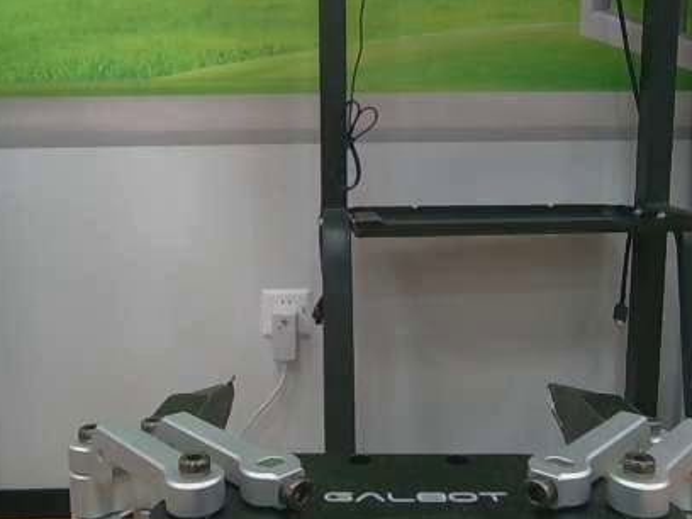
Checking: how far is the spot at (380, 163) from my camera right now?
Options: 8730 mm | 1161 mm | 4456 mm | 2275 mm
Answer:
1161 mm
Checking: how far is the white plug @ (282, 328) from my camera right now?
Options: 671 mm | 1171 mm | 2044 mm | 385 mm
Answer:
1171 mm
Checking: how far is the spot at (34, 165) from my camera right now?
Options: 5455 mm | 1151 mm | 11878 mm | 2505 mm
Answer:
1151 mm
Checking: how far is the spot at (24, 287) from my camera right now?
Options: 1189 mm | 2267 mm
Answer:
1189 mm
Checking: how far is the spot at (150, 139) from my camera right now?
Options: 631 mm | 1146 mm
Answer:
1146 mm
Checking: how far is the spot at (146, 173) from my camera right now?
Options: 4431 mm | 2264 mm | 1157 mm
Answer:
1157 mm
